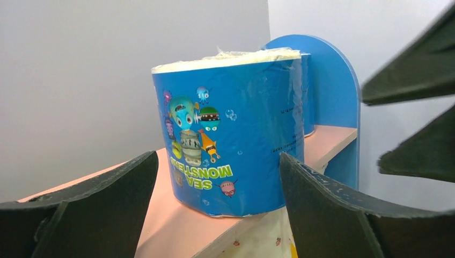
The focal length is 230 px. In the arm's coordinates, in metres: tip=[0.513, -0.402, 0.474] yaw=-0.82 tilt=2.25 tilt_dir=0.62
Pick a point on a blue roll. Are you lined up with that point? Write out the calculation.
Blue roll: at (229, 94)
Spot straight below the gripper: (221, 186)
Offset right in the picture ≈ 0.014 m
Offset up in the picture ≈ -0.010 m (measured parallel to the ground, though from here the point appears above the landing spot)
Picture right, in the arm's axes = (cos(yaw), sin(yaw)) = (cos(-0.82), sin(-0.82)) = (0.682, -0.731)
Picture up, in the arm's axes = (-sin(yaw), cos(yaw)) = (0.731, 0.682)
Move = offset right × picture right + offset up × picture up = 0.014 × (0.682, -0.731) + (-0.010) × (0.731, 0.682) = (0.002, -0.017) m
New position = tip + move = (0.513, -0.402) + (0.002, -0.017) = (0.515, -0.419) m
Length of the move = √(0.002² + (-0.017)²) = 0.017 m
Lined up (within 0.02 m)? 0.017 < 0.02, so yes
